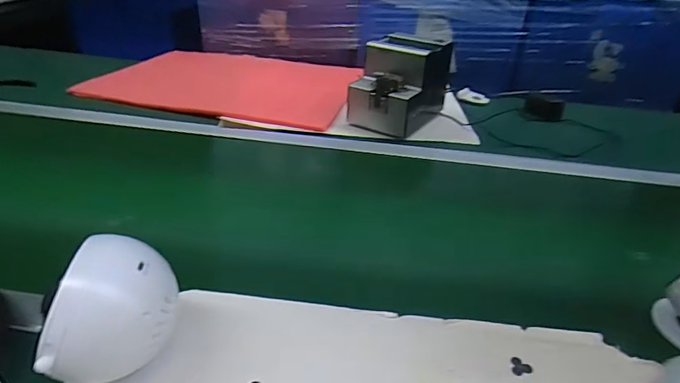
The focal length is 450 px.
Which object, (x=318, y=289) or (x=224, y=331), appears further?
(x=318, y=289)

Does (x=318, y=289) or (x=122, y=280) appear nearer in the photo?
(x=122, y=280)

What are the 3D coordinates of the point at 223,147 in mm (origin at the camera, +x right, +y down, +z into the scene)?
(-323, -124, 1258)

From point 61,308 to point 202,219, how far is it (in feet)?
3.161

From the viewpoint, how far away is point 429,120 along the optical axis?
2.995 feet

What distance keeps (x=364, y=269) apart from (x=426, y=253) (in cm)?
17.2

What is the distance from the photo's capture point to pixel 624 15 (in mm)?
1079

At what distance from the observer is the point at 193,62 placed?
1104 mm

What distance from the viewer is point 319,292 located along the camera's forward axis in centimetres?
120.7

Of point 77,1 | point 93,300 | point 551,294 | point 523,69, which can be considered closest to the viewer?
point 93,300

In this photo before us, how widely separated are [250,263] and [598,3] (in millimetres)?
1077

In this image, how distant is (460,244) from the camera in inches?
41.98

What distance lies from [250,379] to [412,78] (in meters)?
0.606

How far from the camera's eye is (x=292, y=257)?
1243 mm

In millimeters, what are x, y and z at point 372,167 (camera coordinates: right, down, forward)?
(86, -64, 1205)

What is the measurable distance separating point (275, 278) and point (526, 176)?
0.687 m

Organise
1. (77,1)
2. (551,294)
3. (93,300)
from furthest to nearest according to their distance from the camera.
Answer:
(77,1)
(551,294)
(93,300)

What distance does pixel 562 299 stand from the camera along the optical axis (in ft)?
3.236

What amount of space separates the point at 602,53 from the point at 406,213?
2.011 ft

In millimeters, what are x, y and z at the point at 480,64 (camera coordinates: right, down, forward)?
(357, -322, 1148)

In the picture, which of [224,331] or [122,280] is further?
[224,331]

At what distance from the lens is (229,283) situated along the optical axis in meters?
1.224

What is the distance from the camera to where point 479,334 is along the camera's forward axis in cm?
43.2
